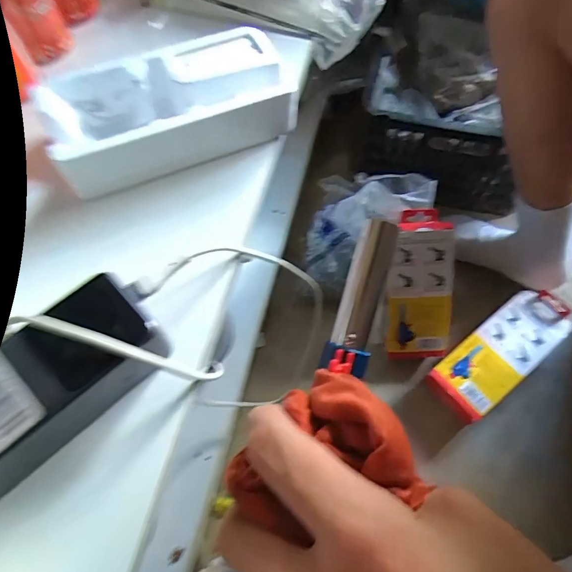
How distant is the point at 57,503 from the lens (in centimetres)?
22.9

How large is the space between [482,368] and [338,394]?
48.8cm

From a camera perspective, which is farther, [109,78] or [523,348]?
[523,348]

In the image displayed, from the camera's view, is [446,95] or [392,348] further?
[446,95]

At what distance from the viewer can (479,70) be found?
62.8 cm

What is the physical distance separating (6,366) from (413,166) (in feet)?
2.13

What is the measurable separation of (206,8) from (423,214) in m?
0.35

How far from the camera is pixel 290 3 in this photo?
395 millimetres

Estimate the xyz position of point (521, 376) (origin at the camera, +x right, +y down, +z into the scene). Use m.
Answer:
(0.331, 0.127, 0.555)

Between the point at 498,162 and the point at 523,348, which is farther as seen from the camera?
the point at 498,162

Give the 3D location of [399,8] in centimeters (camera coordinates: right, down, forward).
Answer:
(20.0, -49.2, 70.1)

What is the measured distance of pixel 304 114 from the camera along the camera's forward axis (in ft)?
2.05

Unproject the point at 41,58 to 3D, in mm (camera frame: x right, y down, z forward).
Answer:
(-223, -208, 362)

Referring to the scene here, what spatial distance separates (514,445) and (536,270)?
266 millimetres

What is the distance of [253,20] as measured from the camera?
0.40 m

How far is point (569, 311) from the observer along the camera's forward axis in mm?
578

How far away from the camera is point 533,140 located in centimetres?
45.8

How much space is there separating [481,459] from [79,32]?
720mm

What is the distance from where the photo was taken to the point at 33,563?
0.21 m

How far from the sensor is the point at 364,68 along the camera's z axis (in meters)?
0.71

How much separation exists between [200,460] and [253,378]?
5.78 inches

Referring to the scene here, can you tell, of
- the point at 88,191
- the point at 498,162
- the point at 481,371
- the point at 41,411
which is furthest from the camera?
the point at 498,162

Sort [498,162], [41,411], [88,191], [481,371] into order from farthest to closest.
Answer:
[498,162] > [481,371] > [88,191] > [41,411]
